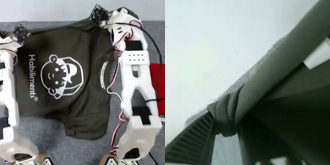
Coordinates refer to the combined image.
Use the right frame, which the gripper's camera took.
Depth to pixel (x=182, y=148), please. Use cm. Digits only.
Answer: 8.7
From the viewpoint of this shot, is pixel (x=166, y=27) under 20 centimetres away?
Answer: no
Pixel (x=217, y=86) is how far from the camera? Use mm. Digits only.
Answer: 394
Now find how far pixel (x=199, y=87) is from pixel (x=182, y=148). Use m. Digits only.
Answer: 0.310
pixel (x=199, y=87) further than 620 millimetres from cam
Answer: no
